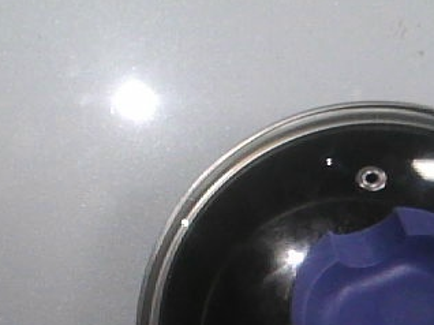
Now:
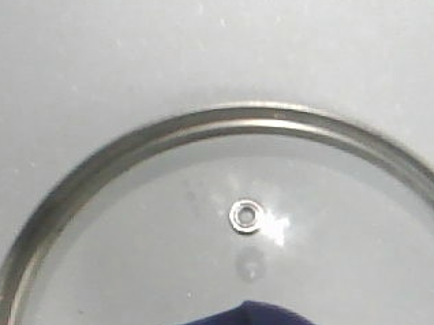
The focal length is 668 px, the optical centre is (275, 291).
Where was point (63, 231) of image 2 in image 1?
out of view
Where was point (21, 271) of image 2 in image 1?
out of view
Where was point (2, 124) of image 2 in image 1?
out of view
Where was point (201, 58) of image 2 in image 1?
out of view
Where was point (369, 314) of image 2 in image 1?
out of view
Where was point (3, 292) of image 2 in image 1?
out of view
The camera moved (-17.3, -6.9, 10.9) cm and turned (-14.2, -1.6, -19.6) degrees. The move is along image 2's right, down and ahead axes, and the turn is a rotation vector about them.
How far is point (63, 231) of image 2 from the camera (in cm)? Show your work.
In image 1: out of view, so can't triangulate
Depth: about 22.0 cm
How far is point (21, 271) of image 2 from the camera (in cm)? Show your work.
In image 1: out of view, so can't triangulate
Depth: about 21.9 cm
